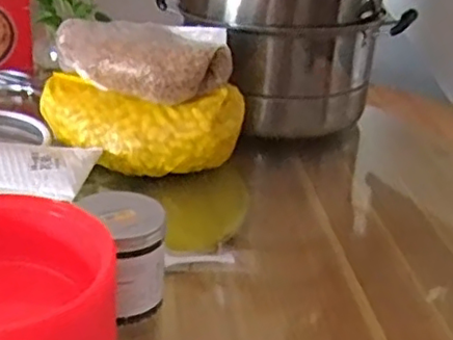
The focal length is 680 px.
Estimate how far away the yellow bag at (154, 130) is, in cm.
86.3
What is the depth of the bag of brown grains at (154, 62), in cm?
84.8
